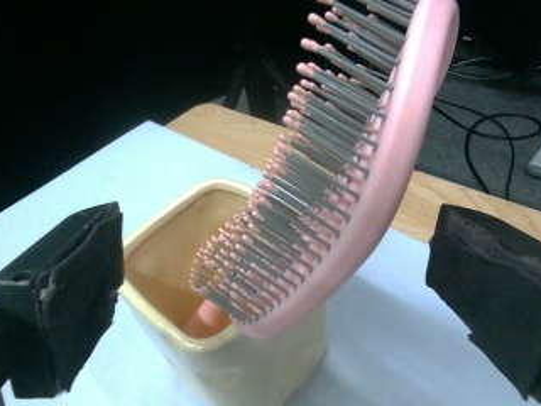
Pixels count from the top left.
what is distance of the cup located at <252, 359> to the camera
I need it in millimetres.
150 millimetres
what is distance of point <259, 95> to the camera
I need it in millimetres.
1418 millimetres
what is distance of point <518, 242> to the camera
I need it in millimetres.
75 millimetres
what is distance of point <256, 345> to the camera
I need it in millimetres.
147 millimetres
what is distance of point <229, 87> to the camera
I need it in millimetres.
1376 millimetres
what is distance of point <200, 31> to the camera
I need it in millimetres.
1228 millimetres
